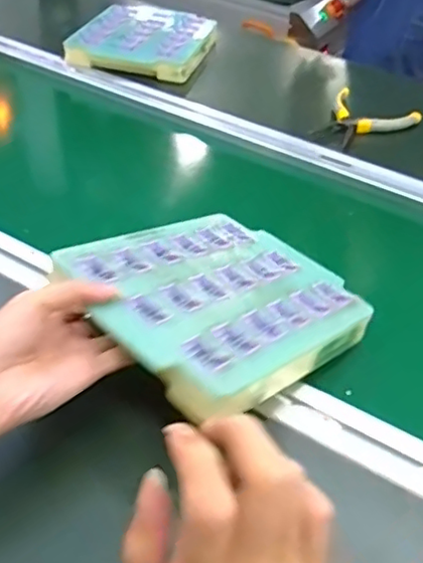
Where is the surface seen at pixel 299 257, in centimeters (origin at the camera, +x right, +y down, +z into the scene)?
(7.9, -2.1, 56.5)

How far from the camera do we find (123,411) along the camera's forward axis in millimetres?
469

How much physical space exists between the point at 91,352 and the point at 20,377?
0.064 meters

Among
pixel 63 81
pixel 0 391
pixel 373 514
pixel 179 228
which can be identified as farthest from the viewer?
pixel 63 81

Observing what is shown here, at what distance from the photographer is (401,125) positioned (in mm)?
806

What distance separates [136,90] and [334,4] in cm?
56.9

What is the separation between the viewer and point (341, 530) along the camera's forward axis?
423 millimetres

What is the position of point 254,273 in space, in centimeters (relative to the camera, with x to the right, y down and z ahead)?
(3.6, -0.7, 52.8)

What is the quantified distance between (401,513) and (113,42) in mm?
737

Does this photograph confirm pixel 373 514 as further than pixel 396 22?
No

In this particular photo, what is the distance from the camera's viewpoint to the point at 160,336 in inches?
16.71

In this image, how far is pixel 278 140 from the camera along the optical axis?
0.793 metres

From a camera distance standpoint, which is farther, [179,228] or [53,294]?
[179,228]

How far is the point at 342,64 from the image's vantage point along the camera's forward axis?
1.041 metres

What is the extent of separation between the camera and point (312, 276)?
54.4 cm

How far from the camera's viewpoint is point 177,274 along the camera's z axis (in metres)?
0.496

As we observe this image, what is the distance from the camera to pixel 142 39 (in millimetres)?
907

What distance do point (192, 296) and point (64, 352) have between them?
100 mm

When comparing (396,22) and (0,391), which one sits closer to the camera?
(0,391)

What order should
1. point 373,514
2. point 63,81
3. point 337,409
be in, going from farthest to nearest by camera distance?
point 63,81 > point 337,409 > point 373,514

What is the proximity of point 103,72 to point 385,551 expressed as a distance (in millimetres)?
720

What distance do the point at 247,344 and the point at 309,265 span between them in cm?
14.8

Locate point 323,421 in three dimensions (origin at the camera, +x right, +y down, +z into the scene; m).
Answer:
(0.083, 0.102, 0.470)
